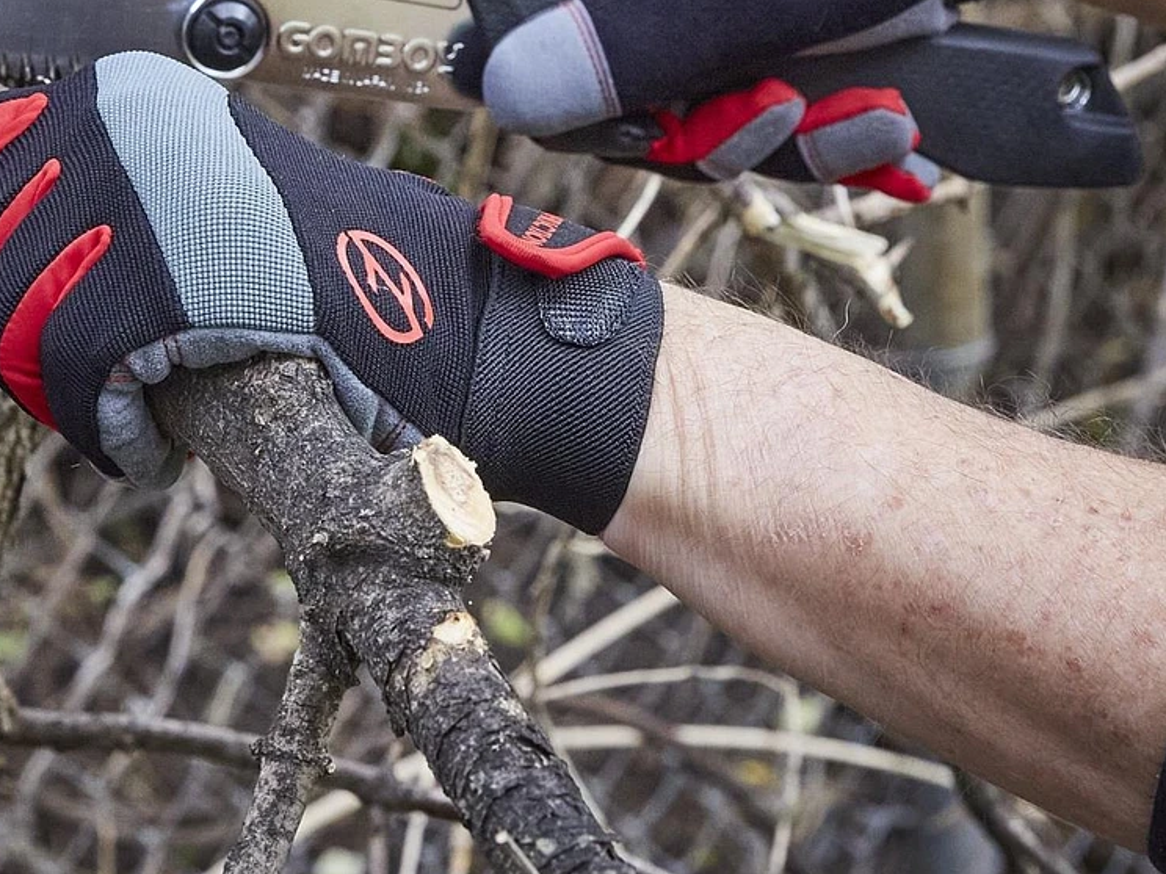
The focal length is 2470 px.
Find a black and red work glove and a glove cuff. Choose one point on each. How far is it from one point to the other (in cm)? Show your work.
Black and red work glove: at (248, 271), depth ≈ 54.6 cm
Glove cuff: at (563, 387), depth ≈ 58.4 cm
Difference in the image plane ≈ 7.7 cm
Depth difference = 58.4 − 54.6 = 3.8 cm
Straight-line distance = √(difference in the image plane² + depth difference²) = √(7.7² + 3.8²) = 8.6 cm
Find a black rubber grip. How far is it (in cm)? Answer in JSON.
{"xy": [939, 82], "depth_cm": 73.8}
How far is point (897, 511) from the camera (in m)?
0.574
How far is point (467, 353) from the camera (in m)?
0.582
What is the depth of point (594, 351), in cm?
58.9
